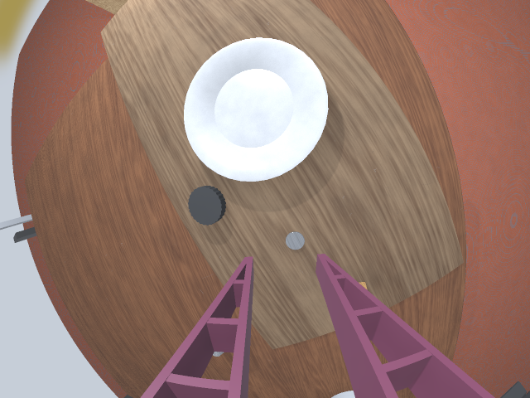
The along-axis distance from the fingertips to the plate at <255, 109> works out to 5.6 inches.
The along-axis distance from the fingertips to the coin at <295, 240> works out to 4.7 inches.
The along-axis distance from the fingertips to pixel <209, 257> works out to 5.8 inches.
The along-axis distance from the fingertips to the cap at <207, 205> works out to 5.5 inches.
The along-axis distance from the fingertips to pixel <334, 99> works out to 4.9 inches.
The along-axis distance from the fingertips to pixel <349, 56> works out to 4.9 inches.
